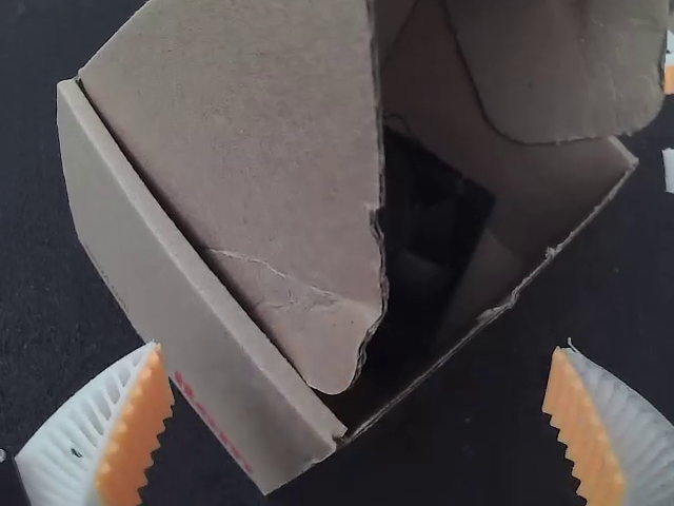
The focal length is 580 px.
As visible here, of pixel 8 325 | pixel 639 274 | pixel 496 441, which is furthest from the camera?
pixel 639 274

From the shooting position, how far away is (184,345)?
16.0cm

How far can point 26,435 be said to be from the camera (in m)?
0.166

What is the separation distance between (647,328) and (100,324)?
0.913 ft

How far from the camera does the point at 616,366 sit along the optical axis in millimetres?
271

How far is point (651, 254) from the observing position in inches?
12.93

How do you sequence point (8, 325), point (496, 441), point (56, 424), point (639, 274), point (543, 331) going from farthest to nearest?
1. point (639, 274)
2. point (543, 331)
3. point (496, 441)
4. point (8, 325)
5. point (56, 424)

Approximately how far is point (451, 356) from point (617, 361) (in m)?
0.101

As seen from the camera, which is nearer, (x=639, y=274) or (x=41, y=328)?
(x=41, y=328)

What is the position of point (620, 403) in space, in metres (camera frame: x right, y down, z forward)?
(0.055, 0.030, 0.109)

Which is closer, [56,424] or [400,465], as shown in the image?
[56,424]

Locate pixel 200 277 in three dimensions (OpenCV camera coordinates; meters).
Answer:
(-0.037, 0.003, 0.129)

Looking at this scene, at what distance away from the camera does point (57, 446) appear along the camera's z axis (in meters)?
0.094

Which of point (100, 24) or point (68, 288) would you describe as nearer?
point (68, 288)

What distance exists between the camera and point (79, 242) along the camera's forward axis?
0.212m

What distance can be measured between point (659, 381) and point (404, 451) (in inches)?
6.35

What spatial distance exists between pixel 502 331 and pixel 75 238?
192 millimetres

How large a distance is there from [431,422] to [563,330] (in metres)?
0.091

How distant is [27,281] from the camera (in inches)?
7.66

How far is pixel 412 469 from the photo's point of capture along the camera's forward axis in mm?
211

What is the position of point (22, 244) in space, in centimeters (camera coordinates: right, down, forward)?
(-14.1, -0.8, 20.1)

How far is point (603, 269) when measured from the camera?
0.999ft

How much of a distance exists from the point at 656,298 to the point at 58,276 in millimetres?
317
